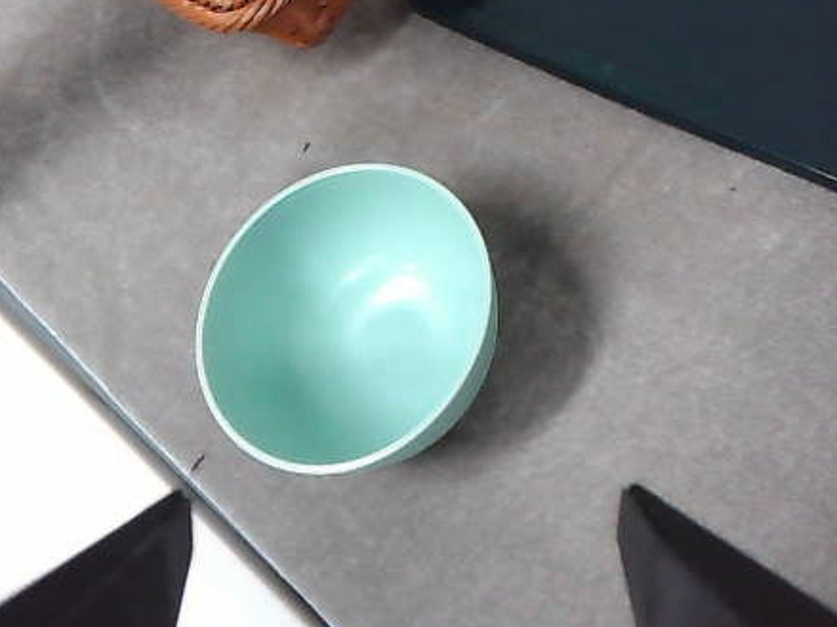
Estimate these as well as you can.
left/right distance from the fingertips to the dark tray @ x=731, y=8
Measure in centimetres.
Right by 13.3 cm.
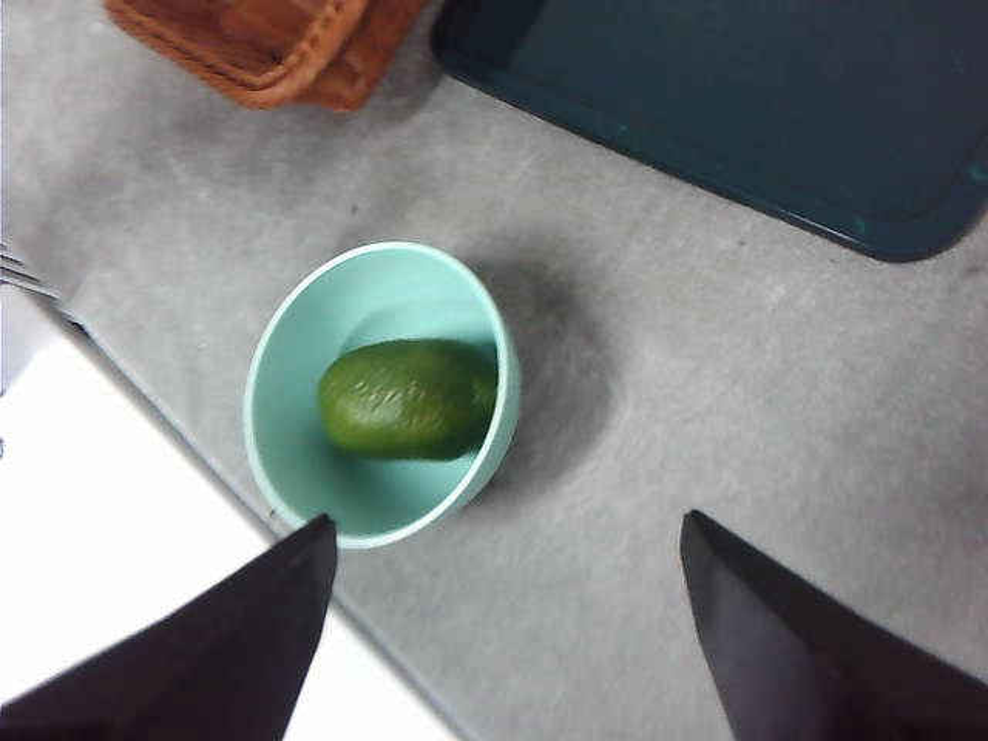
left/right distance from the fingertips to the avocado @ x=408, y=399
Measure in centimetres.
Left by 3.8 cm.
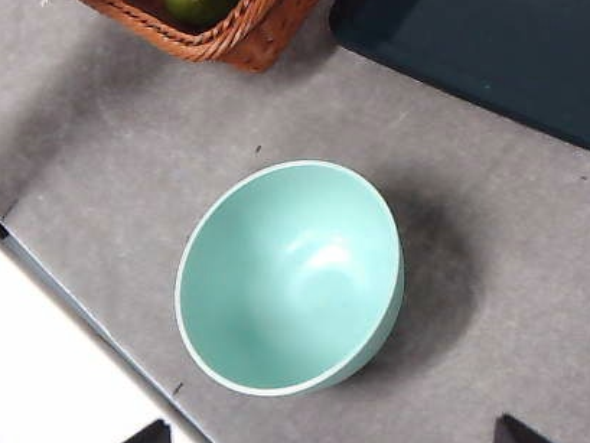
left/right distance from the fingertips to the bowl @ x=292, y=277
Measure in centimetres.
Left by 2.2 cm.
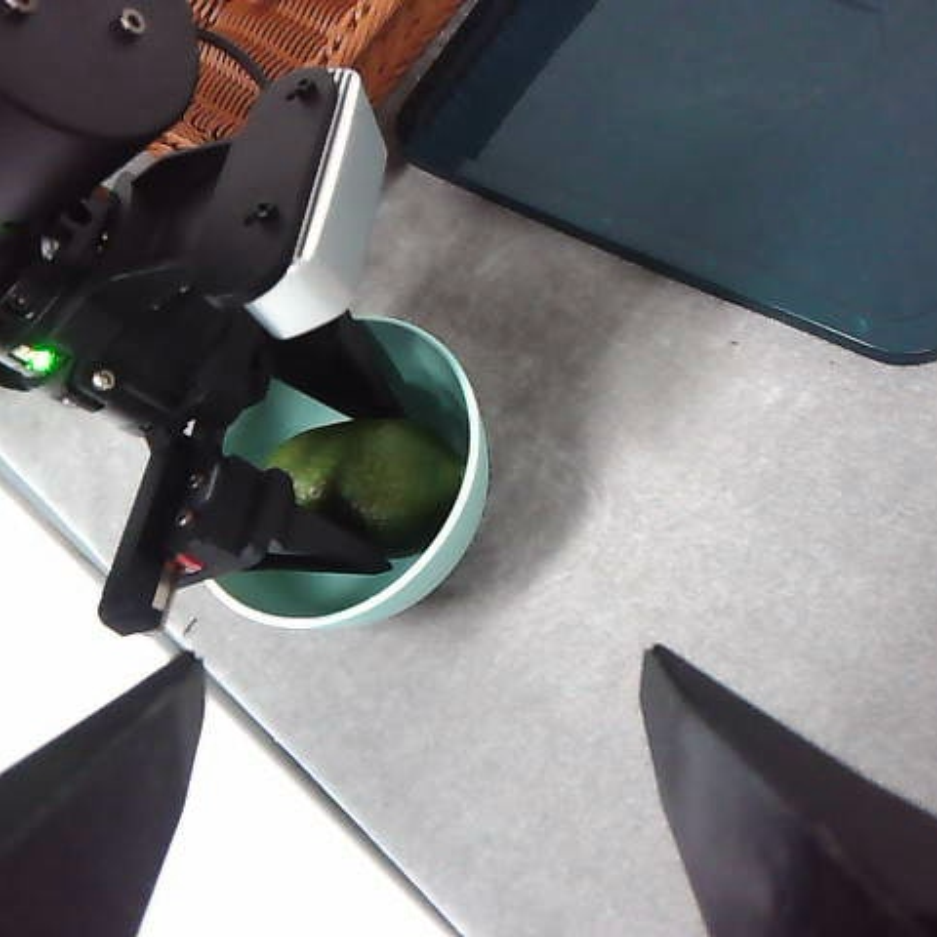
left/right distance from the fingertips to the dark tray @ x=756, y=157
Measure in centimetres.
Right by 13.3 cm.
